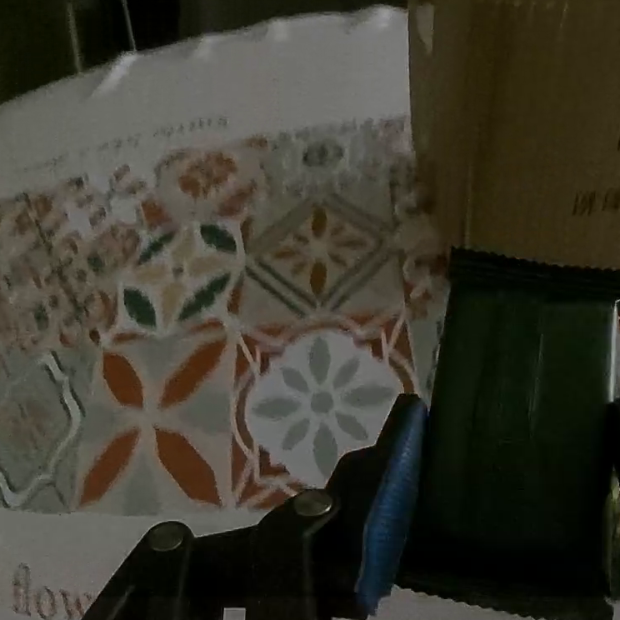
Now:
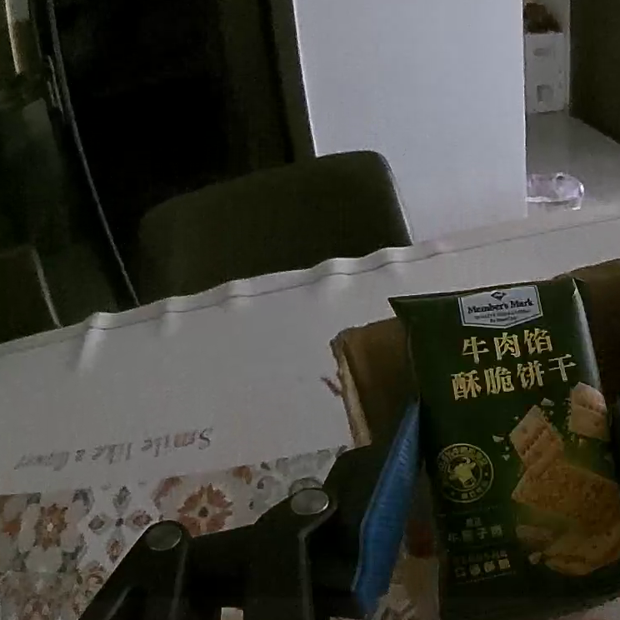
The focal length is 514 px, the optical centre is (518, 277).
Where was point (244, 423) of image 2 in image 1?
[268, 108]
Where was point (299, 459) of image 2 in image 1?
[322, 126]
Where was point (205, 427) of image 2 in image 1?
[224, 114]
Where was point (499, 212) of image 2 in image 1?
hidden
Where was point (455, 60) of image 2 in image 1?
out of view
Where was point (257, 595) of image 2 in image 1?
on the gripper
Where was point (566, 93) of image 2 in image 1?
out of view
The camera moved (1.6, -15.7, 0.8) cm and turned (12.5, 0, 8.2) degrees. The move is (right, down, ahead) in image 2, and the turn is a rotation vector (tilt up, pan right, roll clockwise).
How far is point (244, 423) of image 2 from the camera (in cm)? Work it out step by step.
In image 1: (268, 108)
Lens distortion: too large to triangulate
Depth by eye ~ 39.7 cm
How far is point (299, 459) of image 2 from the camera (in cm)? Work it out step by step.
In image 1: (322, 126)
Lens distortion: too large to triangulate
Depth by eye ~ 37.0 cm
